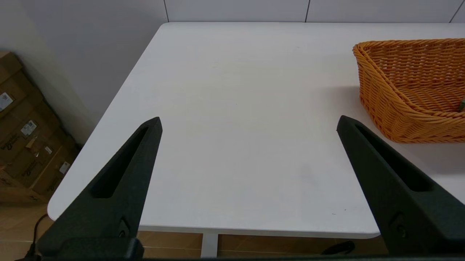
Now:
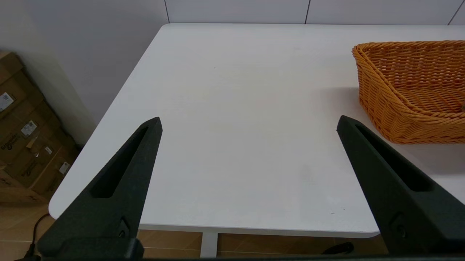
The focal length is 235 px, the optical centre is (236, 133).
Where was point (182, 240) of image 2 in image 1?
[182, 239]
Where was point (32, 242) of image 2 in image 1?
[33, 242]
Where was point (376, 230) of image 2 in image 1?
[376, 231]
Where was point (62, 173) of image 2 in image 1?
[62, 173]
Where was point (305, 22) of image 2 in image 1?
[305, 21]
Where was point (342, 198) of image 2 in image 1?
[342, 198]
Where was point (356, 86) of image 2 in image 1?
[357, 85]
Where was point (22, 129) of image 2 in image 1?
[22, 129]
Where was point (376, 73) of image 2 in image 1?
[377, 72]
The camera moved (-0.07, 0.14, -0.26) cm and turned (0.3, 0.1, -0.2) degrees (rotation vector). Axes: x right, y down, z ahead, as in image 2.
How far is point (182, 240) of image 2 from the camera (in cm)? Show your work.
Match in image 1: (182, 239)
Lens distortion: small
Corrected for the turn = (182, 239) rotated by (-0.3, -0.1, 0.2) degrees = (181, 240)
Disparity in x = 181 − 182 = -1 px, too small to triangulate
Depth ≈ 86.4 cm
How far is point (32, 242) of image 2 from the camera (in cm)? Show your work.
Match in image 1: (33, 242)
Lens distortion: small
Corrected for the turn = (33, 242) rotated by (-0.3, -0.1, 0.2) degrees = (31, 243)
Disparity in x = 31 − 32 = -1 px, too small to triangulate
Depth ≈ 93.2 cm
